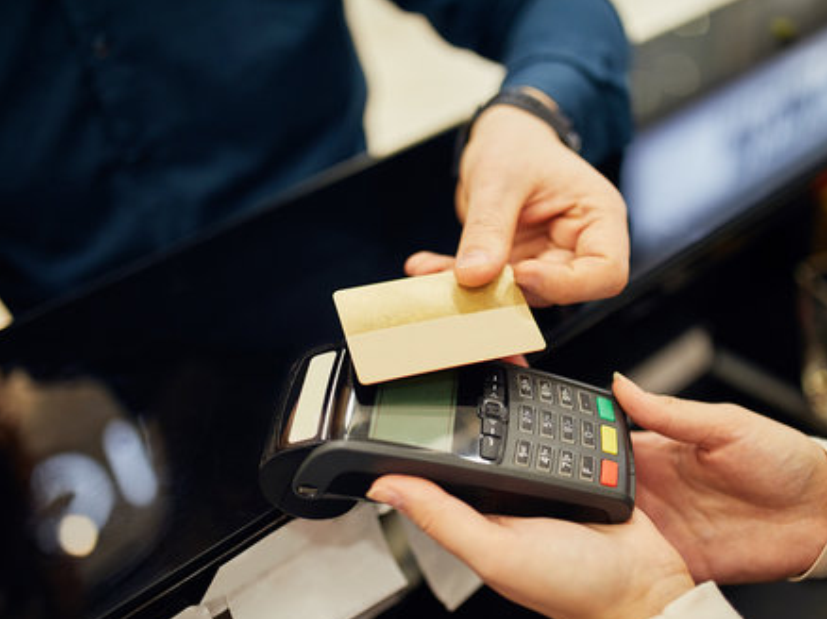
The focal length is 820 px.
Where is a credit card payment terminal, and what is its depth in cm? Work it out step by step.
Pixel: (450, 438)
Endpoints: (272, 431), (631, 453)
Size in pixels = √((631 - 272)² + (453 - 431)²) = 360 px
Physical size ≈ 15.1 cm
Depth = focal length · physical size / size in pixels = 820 · 15.1 / 360 = 34.4 cm
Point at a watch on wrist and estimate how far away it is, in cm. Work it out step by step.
Pixel: (527, 106)
Endpoints: (459, 131), (567, 117)
Size in pixels = √((567 - 459)² + (131 - 117)²) = 109 px
Physical size ≈ 6.4 cm
Depth = focal length · physical size / size in pixels = 820 · 6.4 / 109 = 48.1 cm
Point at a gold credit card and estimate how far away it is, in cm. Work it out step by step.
Pixel: (433, 325)
Endpoints: (342, 329), (533, 319)
Size in pixels = √((533 - 342)² + (329 - 319)²) = 191 px
Physical size ≈ 8.2 cm
Depth = focal length · physical size / size in pixels = 820 · 8.2 / 191 = 35.2 cm
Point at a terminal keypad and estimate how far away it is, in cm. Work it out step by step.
Pixel: (563, 429)
Endpoints: (506, 389), (618, 468)
Size in pixels = √((618 - 506)² + (468 - 389)²) = 137 px
Physical size ≈ 6.1 cm
Depth = focal length · physical size / size in pixels = 820 · 6.1 / 137 = 36.5 cm
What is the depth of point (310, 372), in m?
0.345
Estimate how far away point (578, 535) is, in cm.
36.5
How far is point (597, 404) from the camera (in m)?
0.386
